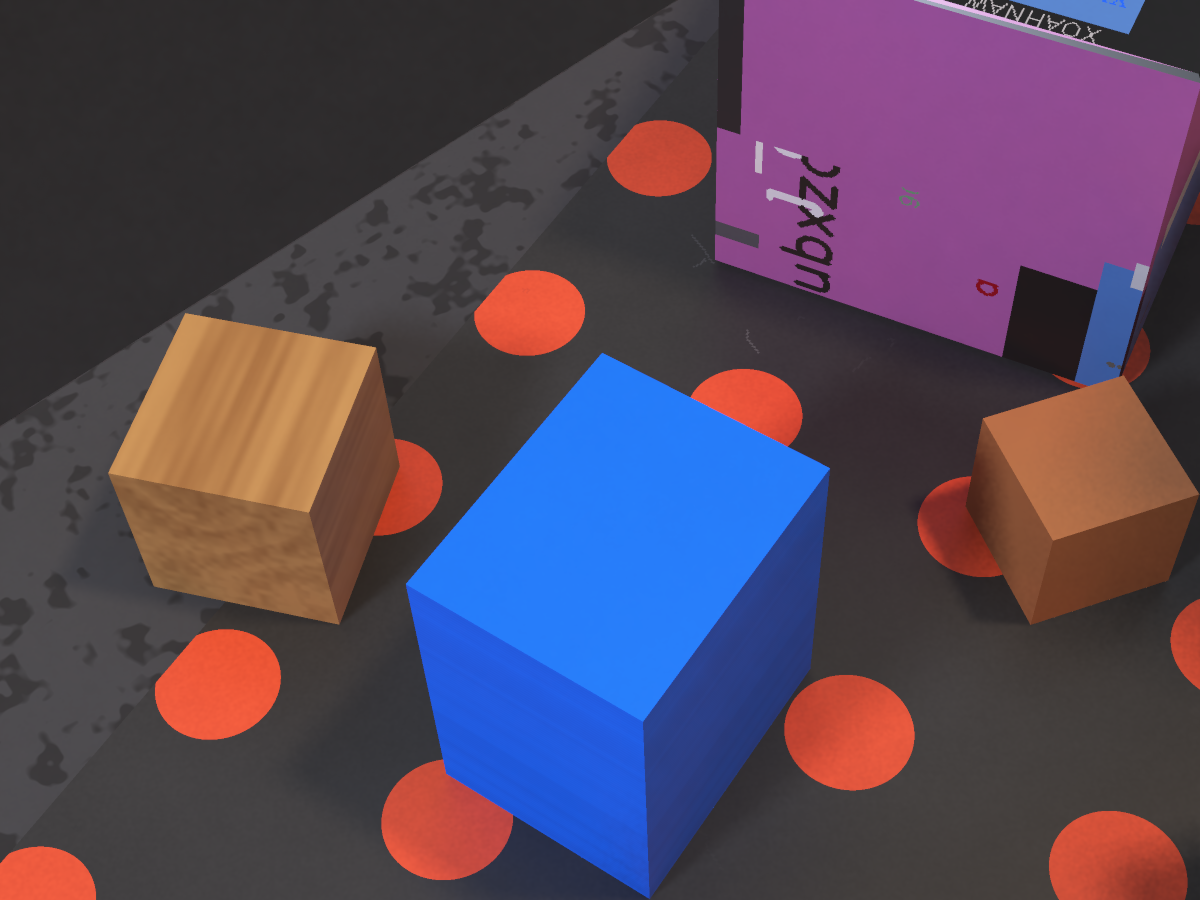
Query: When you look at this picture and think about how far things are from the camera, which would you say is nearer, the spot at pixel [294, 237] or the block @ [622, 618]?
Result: block @ [622, 618]
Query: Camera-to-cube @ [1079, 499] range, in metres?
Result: 0.293
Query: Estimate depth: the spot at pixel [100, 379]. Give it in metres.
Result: 0.343
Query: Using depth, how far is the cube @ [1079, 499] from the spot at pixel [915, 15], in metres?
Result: 0.074
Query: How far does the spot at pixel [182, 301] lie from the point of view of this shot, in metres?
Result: 1.440
